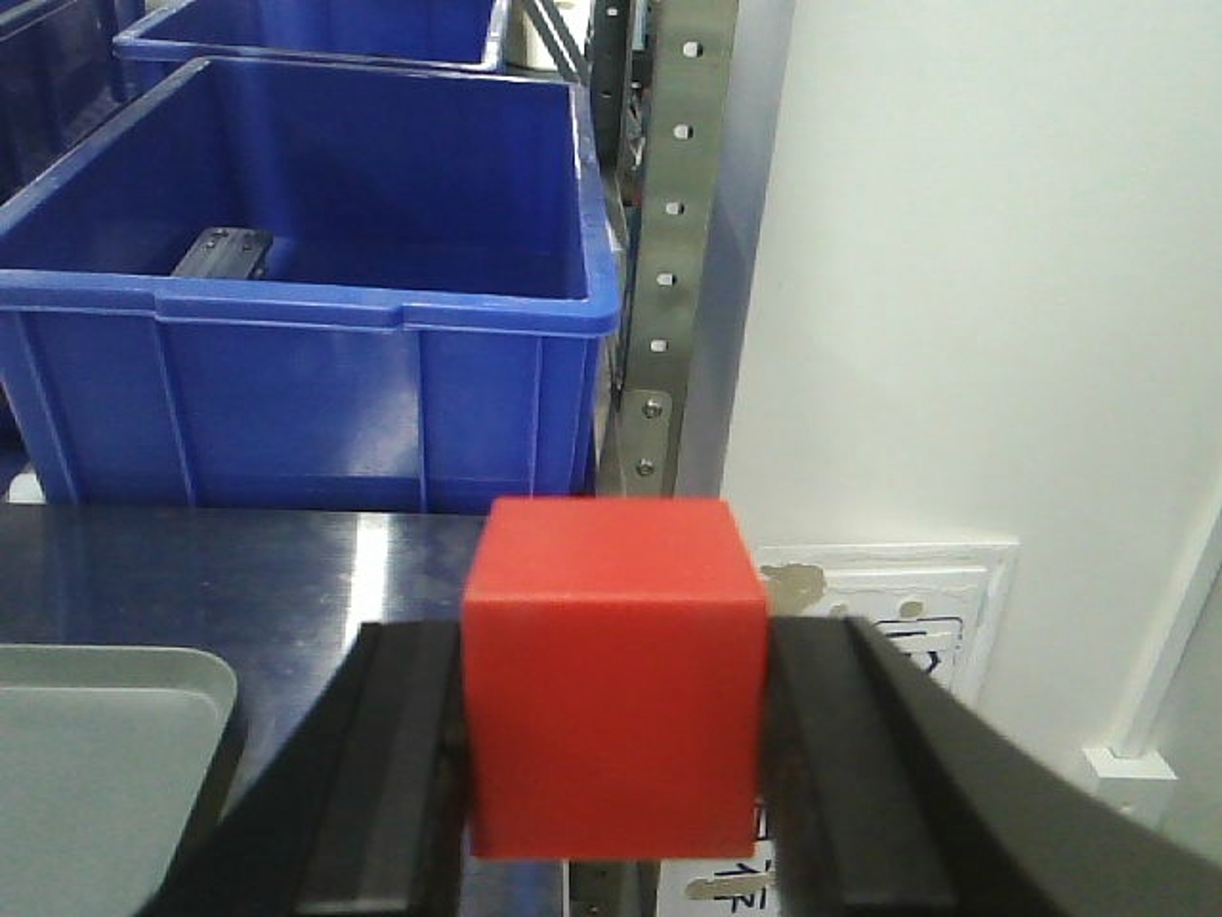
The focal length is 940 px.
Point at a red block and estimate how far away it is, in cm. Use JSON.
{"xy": [617, 612], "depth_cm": 9.7}
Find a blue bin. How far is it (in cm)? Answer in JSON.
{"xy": [405, 363], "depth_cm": 51.5}
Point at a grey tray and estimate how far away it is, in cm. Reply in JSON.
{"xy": [111, 730], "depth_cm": 38.7}
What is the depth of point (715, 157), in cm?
62.2
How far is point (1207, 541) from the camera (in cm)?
89.6
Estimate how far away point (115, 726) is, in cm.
39.0
